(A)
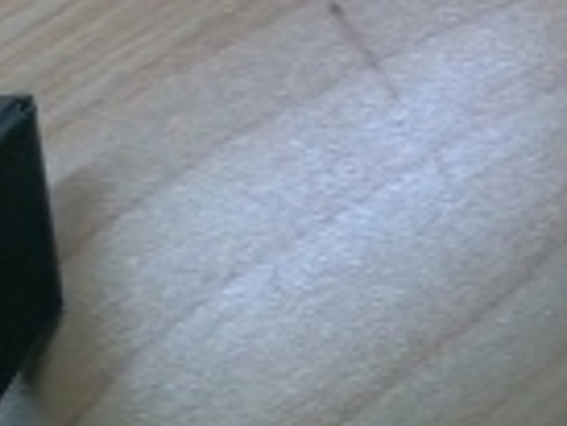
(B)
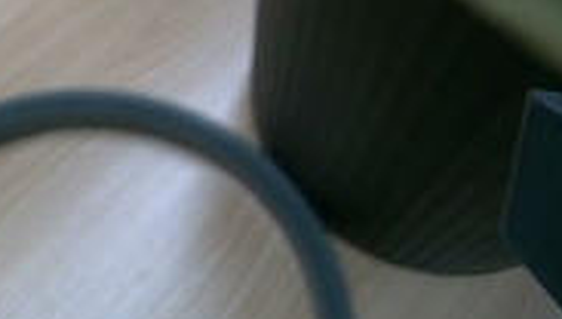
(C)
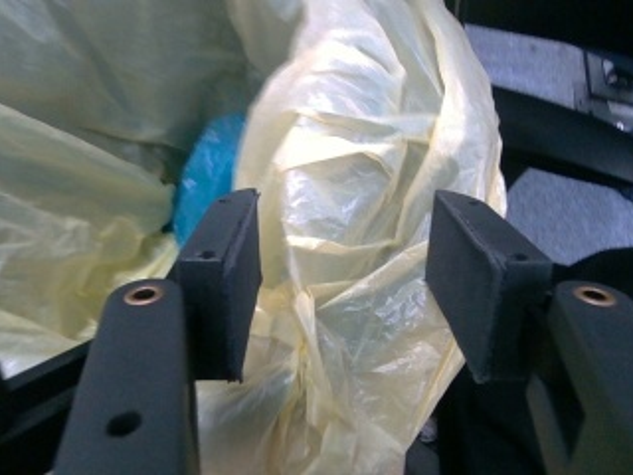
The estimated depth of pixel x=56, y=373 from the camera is 0.069 m.
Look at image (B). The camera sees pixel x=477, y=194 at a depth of 0.268 m.
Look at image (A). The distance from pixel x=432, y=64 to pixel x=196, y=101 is 0.029 m.
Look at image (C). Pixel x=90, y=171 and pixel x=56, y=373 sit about 0.202 m from each other.
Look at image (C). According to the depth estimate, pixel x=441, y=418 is 0.367 m from the camera.
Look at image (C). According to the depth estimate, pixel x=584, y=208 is 1.261 m from the camera.
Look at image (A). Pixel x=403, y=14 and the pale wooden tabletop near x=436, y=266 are 0.032 m apart.
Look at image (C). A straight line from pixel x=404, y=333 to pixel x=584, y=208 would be 1.369 m long.
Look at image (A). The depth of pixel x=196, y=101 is 0.108 m.
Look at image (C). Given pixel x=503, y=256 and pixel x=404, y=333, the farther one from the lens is pixel x=404, y=333.
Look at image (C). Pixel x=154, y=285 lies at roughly 0.076 m from the camera.
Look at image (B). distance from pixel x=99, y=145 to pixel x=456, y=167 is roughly 0.187 m
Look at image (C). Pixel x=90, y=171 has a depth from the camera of 0.242 m.
